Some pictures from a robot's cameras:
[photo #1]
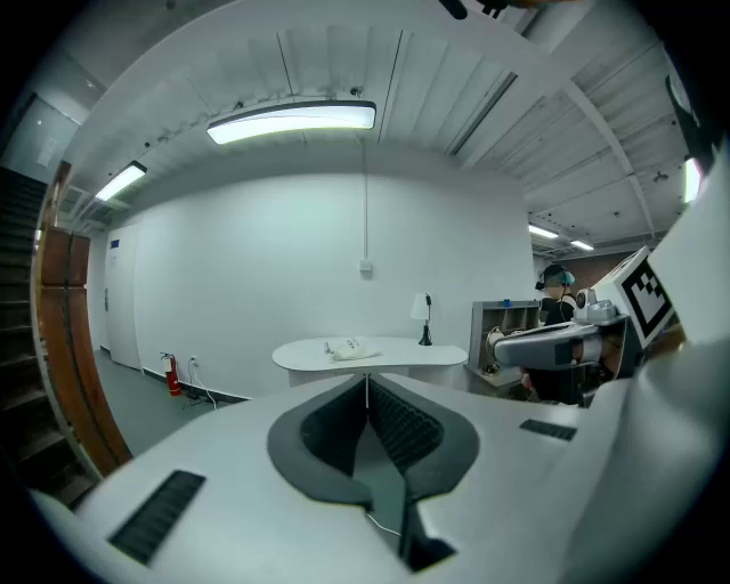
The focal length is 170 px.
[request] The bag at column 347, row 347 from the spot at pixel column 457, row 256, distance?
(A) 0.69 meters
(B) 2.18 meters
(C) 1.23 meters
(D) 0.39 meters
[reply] (C)
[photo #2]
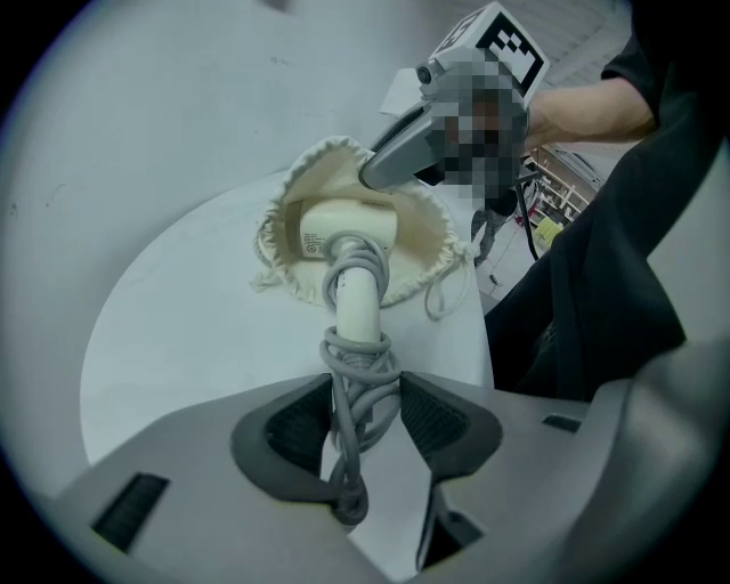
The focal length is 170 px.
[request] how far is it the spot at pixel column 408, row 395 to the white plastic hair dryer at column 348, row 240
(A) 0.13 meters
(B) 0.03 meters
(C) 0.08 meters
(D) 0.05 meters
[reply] (A)
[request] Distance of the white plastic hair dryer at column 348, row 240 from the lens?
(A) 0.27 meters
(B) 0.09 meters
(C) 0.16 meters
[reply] (C)
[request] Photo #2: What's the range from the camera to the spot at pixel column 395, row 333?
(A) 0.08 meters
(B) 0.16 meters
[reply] (B)
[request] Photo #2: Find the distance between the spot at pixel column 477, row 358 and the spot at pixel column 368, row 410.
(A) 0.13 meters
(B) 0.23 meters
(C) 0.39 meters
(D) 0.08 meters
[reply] (A)
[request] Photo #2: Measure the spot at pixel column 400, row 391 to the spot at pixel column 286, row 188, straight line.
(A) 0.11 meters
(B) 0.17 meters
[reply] (B)
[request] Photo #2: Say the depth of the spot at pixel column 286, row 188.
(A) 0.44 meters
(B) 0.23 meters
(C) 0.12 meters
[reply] (C)
